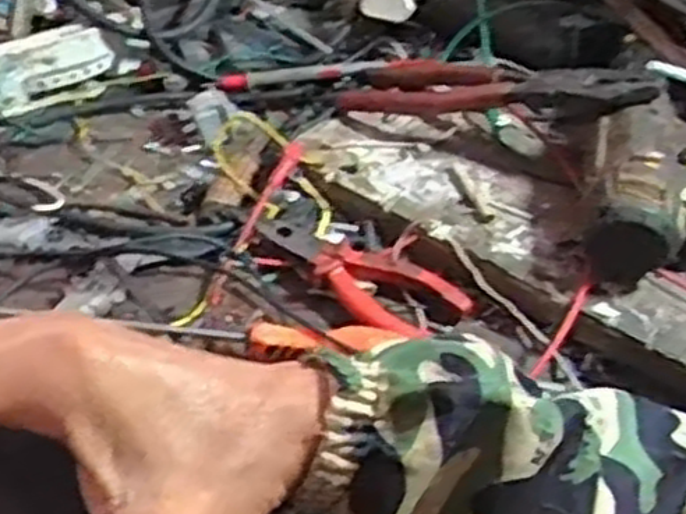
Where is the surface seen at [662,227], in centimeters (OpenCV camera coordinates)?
(16.7, -1.5, 52.6)

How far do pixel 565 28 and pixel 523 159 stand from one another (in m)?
0.132

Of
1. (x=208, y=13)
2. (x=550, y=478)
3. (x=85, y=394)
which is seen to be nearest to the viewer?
(x=85, y=394)

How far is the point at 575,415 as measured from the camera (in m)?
0.368

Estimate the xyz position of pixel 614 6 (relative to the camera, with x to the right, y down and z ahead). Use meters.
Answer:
(0.188, -0.174, 0.700)

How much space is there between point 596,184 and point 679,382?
0.390 ft

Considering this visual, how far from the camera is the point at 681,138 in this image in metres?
0.576

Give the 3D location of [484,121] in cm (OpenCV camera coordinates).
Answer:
(9.4, -9.0, 67.1)

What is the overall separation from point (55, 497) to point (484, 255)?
0.309 meters

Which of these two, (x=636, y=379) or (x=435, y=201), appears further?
(x=435, y=201)

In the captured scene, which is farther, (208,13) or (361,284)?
(208,13)

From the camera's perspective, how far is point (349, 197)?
0.608 meters

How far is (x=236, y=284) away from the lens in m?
0.563

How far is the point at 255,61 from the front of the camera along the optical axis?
29.18 inches

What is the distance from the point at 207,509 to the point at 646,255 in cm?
32.9

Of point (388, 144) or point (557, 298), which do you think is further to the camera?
point (388, 144)

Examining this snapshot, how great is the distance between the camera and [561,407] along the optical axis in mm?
367

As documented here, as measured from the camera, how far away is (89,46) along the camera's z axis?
69.6 cm

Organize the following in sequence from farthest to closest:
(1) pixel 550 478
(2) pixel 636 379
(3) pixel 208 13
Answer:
(3) pixel 208 13, (2) pixel 636 379, (1) pixel 550 478

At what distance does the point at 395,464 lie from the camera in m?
0.322

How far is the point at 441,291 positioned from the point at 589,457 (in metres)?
0.204

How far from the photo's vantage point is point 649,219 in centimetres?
52.3

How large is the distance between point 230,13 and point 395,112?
0.664ft
